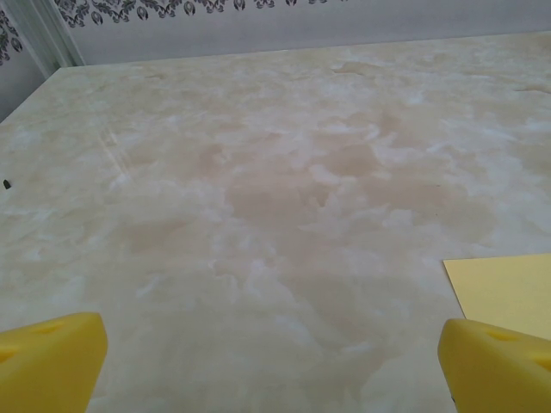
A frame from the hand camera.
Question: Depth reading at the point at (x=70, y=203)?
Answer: Roughly 25.2 centimetres.

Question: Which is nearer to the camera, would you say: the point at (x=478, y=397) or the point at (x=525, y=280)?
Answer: The point at (x=478, y=397) sits closer.

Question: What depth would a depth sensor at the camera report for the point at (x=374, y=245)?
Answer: 19.6 centimetres, roughly.

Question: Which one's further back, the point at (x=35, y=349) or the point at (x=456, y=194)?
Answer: The point at (x=456, y=194) lies farther out.

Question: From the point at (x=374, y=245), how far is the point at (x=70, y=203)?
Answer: 21.9 centimetres or so.

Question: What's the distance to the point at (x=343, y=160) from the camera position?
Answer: About 24.9 centimetres from the camera.

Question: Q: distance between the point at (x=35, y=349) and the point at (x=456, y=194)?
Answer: Best guess: 22.5 centimetres.

